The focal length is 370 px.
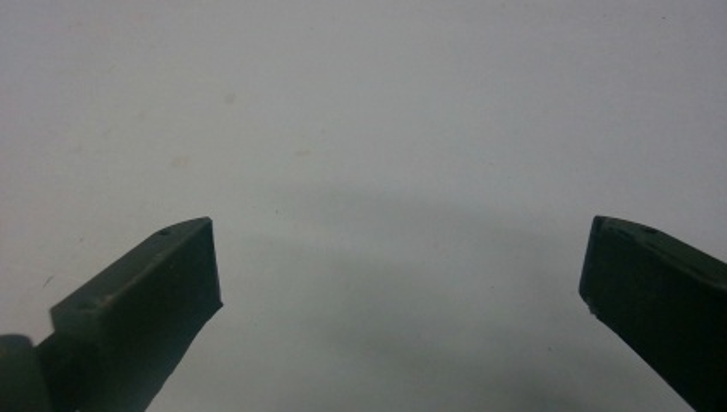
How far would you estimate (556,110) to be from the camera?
0.559 ft

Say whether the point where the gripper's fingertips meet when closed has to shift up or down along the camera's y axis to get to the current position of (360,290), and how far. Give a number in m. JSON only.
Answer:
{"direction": "down", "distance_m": 0.022}

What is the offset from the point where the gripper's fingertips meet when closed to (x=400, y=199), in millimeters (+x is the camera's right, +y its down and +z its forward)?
(7, -11, 42)

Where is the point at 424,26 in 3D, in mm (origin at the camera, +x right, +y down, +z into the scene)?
(36, -105, 216)

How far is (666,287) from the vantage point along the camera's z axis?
0.070 m

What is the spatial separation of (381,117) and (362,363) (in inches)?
4.41

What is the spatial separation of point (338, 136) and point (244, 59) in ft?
0.297

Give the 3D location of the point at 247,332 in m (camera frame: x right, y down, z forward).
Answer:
(-0.041, 0.045, 0.133)

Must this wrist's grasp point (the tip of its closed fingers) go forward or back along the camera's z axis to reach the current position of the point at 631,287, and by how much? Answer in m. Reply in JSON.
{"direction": "back", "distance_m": 0.035}

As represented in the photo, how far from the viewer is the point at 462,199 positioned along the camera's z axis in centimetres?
15.1

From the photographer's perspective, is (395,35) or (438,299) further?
(395,35)

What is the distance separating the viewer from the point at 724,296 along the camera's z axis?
0.200 ft

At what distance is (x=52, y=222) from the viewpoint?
17.1 centimetres

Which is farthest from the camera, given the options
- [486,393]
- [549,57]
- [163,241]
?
[549,57]

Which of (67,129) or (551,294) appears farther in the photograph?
(67,129)

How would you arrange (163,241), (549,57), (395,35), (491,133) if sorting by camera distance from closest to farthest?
(163,241)
(491,133)
(549,57)
(395,35)

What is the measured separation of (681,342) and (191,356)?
13.7cm

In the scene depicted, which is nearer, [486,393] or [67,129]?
[486,393]

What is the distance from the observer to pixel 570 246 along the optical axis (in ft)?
0.445

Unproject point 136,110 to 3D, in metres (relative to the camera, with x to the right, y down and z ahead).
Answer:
(-0.126, -0.054, 0.207)

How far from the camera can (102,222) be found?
167mm

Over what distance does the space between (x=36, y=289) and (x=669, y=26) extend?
32.2cm

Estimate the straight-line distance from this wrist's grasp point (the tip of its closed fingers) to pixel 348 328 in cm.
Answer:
4.0

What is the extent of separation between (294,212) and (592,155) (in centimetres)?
12.8

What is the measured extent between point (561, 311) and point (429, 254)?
1.88 inches

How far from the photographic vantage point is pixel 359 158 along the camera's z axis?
0.169 metres

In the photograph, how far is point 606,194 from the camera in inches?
5.71
